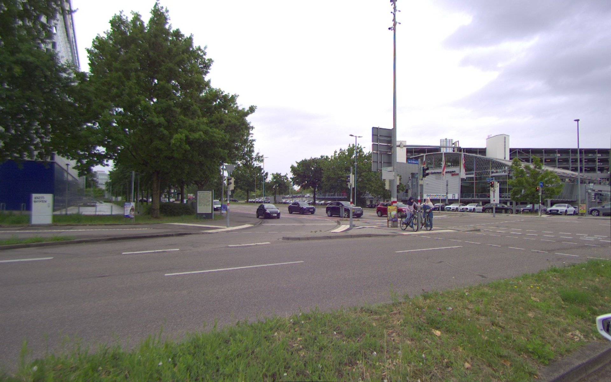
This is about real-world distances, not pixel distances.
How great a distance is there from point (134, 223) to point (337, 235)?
11.5 meters

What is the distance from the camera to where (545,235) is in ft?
44.2

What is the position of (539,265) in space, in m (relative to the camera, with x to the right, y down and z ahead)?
(4.94, 1.47, 6.68)

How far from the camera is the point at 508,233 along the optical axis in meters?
14.0

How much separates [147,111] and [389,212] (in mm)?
16467

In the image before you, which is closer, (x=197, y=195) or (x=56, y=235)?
(x=56, y=235)

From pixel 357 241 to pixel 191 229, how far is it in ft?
29.4

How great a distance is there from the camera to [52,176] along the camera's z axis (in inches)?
1220

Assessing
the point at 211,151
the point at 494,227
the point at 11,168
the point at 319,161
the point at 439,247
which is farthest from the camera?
the point at 319,161

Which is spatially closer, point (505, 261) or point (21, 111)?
point (505, 261)

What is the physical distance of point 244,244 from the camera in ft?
32.1

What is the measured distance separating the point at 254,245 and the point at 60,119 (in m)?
17.3

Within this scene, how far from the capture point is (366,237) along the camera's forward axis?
11.9 m

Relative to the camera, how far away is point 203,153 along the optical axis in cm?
2557

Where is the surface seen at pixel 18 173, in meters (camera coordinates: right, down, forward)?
(-27.35, -1.76, 29.63)

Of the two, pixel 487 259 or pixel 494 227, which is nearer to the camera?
pixel 487 259

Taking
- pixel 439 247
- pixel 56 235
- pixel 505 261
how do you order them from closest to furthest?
pixel 505 261 → pixel 439 247 → pixel 56 235

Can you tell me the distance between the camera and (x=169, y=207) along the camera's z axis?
1176 inches

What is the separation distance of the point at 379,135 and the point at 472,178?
49.3 m

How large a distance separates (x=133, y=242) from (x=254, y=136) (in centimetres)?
2693

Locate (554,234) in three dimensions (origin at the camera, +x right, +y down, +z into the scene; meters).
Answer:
(11.08, 1.78, 14.09)

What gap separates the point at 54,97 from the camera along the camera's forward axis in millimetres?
18269

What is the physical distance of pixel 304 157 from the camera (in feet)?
235
